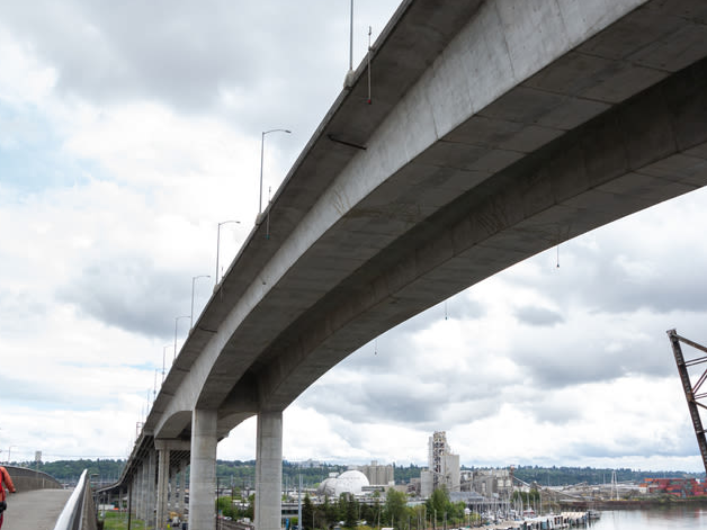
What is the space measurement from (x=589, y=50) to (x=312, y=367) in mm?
27970

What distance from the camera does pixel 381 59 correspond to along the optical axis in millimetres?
13475

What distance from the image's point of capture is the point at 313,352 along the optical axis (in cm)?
3309

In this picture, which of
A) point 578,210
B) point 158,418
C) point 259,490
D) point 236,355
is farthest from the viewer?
point 158,418

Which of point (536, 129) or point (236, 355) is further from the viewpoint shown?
point (236, 355)

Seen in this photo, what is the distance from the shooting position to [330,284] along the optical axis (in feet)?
77.6

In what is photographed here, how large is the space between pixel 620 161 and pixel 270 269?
13970mm

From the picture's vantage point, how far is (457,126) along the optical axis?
1241 centimetres

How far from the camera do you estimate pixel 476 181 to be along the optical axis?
14936mm

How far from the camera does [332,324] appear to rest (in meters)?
29.8

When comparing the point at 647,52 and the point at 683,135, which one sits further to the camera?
the point at 683,135

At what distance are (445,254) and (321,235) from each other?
11.2 ft

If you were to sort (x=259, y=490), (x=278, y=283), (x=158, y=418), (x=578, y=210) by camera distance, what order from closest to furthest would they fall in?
(x=578, y=210) < (x=278, y=283) < (x=259, y=490) < (x=158, y=418)

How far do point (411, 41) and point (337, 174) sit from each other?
5719 millimetres

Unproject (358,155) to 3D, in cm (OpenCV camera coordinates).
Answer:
(13, -247, 1684)

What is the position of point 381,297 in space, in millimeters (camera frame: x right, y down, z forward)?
(941, 1109, 24604)

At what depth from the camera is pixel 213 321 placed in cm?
3386

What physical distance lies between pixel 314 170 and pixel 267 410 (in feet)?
97.7

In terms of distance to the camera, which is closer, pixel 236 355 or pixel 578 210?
pixel 578 210

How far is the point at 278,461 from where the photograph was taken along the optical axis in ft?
152

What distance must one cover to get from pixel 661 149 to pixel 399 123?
4956mm

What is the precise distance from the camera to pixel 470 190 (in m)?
17.4

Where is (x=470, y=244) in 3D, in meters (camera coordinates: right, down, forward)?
(2.98, -0.51, 18.59)
